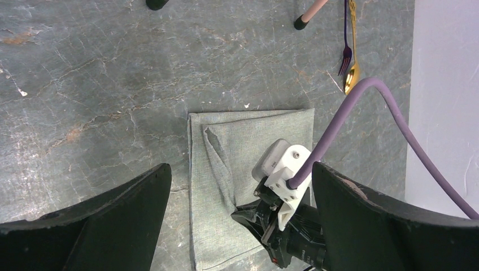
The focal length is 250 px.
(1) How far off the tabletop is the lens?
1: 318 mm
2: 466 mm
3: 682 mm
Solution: 1: 318 mm
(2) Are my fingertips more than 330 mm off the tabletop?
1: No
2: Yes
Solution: 1: No
